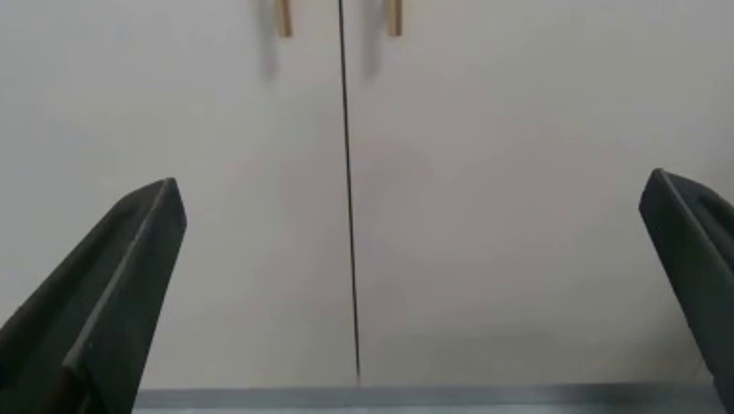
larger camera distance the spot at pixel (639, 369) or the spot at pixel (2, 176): The spot at pixel (639, 369).
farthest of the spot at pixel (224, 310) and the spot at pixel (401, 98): The spot at pixel (224, 310).
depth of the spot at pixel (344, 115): 502 millimeters.
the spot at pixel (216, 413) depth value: 802 millimeters.
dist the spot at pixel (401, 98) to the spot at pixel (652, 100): 197 millimeters.
